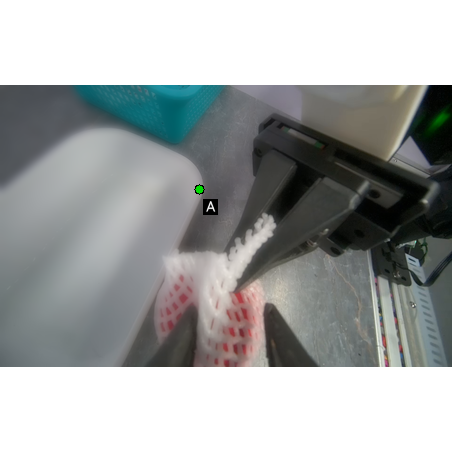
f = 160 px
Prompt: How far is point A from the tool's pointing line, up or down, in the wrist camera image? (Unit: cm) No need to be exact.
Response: 3 up

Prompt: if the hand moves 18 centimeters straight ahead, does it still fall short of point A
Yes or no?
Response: no

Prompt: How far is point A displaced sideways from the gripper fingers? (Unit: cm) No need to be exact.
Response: 4 left

